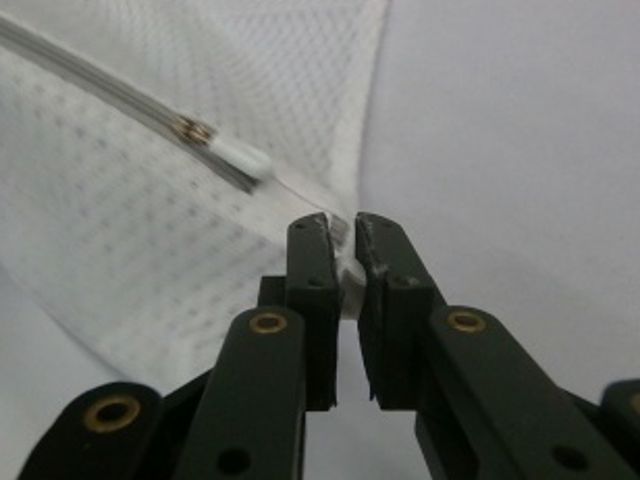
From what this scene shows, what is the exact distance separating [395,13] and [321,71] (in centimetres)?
4.7

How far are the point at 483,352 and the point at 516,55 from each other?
6.49 inches

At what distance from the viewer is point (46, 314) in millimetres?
171

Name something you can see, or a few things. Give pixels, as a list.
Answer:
- bag (84, 198)

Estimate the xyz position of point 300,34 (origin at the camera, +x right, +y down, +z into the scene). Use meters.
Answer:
(-0.010, -0.098, 0.214)

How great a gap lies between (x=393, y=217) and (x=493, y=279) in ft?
0.132

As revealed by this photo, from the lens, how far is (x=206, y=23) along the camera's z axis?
8.92 inches

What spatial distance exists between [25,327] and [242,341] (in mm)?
146

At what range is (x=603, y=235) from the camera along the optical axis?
0.494 ft

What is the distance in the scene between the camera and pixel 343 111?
0.622 feet

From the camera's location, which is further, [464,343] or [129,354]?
[129,354]

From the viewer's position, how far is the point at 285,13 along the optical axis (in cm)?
22.1

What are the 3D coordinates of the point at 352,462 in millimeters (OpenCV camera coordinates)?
(9, 66, 133)

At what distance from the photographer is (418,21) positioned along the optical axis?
205 millimetres

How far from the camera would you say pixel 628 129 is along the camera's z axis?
0.544 feet

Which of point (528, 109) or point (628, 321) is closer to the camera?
point (628, 321)

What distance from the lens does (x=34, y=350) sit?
16.6cm

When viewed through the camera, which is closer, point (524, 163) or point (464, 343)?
point (464, 343)
